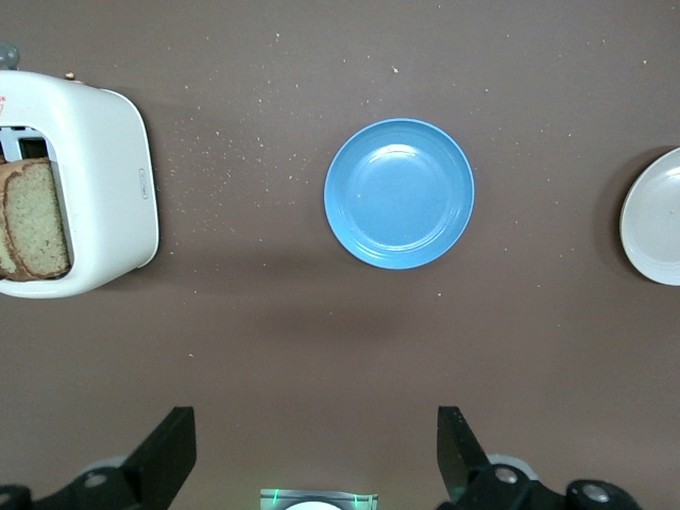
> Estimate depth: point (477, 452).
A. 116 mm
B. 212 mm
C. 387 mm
A
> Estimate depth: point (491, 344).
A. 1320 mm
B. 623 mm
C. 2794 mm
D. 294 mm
B
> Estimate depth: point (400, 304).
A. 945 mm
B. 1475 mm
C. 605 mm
C
